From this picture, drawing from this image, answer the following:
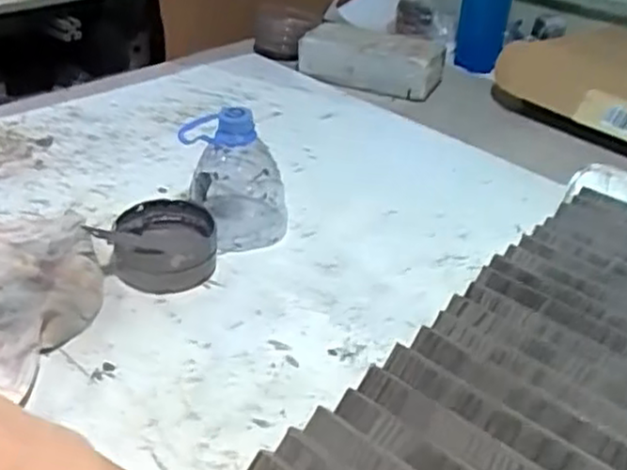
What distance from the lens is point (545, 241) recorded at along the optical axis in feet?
1.779

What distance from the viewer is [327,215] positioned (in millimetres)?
787

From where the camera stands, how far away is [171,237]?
0.729 metres

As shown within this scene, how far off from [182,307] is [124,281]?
0.065 metres

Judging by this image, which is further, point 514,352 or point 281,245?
point 281,245

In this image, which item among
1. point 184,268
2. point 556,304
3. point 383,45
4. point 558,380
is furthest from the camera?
point 383,45

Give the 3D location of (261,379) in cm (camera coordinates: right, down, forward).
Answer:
(-4.0, 11.2, 57.1)

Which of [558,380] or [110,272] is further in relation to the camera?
[110,272]

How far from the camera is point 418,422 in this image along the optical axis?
0.395 m

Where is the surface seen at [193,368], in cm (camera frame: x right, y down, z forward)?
(-9.4, 10.3, 57.1)

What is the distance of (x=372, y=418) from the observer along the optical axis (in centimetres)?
38.9

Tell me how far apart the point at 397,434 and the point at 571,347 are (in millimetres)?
132

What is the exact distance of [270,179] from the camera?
0.739 metres

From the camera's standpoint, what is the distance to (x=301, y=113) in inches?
40.86

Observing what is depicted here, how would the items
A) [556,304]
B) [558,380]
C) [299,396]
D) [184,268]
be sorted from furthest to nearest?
[184,268]
[299,396]
[556,304]
[558,380]

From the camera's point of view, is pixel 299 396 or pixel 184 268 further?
pixel 184 268

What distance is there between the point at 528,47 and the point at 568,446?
820 mm

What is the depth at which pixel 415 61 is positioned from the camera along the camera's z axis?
1059 millimetres

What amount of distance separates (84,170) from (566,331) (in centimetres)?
61.0

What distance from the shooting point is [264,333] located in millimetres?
618

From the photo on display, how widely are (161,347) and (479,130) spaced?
2.091 ft

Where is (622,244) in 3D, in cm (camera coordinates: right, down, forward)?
(22.9, 0.7, 54.2)

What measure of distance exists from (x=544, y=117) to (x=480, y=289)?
0.596 metres
